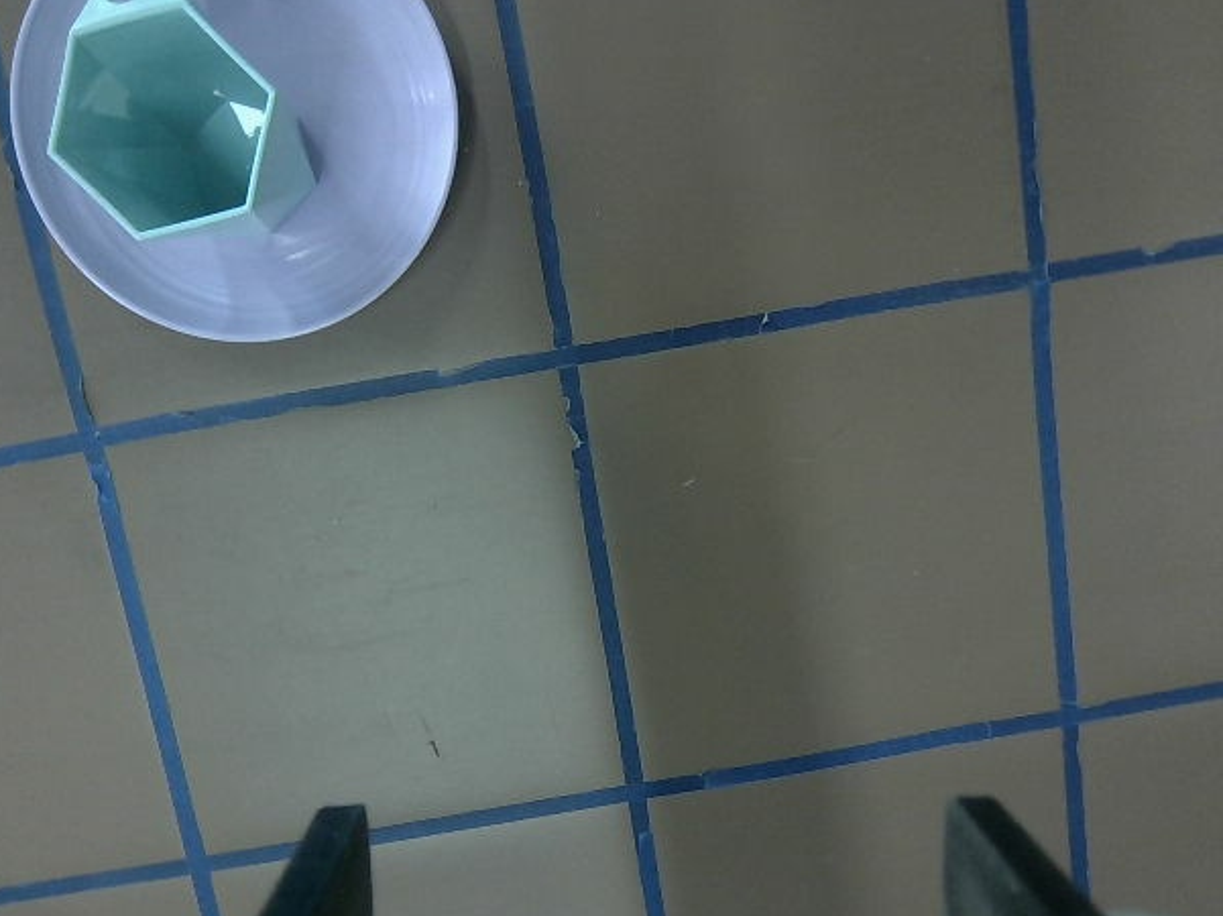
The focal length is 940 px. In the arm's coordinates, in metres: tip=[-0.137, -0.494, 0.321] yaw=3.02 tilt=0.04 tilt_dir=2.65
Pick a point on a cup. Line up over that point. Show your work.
Cup: at (176, 135)
Spot straight below the gripper: (581, 514)
Error right in the picture ≈ -0.185 m
Error up in the picture ≈ 0.187 m
Picture right, in the arm's axes = (cos(yaw), sin(yaw)) = (cos(3.02), sin(3.02)) = (-0.993, 0.121)
Picture up, in the arm's axes = (-sin(yaw), cos(yaw)) = (-0.121, -0.993)
Move = error right × picture right + error up × picture up = -0.185 × (-0.993, 0.121) + 0.187 × (-0.121, -0.993) = (0.161, -0.208) m
New position = tip + move = (-0.137, -0.494) + (0.161, -0.208) = (0.024, -0.702) m
Distance to move = √(0.161² + (-0.208)²) = 0.263 m
Lined up already (within 0.02 m)? 0.263 ≥ 0.02, so no
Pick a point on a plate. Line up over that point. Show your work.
Plate: at (357, 62)
Spot straight below the gripper: (581, 514)
Error right in the picture ≈ -0.101 m
Error up in the picture ≈ 0.220 m
Picture right, in the arm's axes = (cos(yaw), sin(yaw)) = (cos(3.02), sin(3.02)) = (-0.993, 0.121)
Picture up, in the arm's axes = (-sin(yaw), cos(yaw)) = (-0.121, -0.993)
Move = error right × picture right + error up × picture up = -0.101 × (-0.993, 0.121) + 0.220 × (-0.121, -0.993) = (0.074, -0.231) m
New position = tip + move = (-0.137, -0.494) + (0.074, -0.231) = (-0.063, -0.725) m
Distance to move = √(0.074² + (-0.231)²) = 0.243 m
Lined up already (within 0.02 m)? 0.243 ≥ 0.02, so no
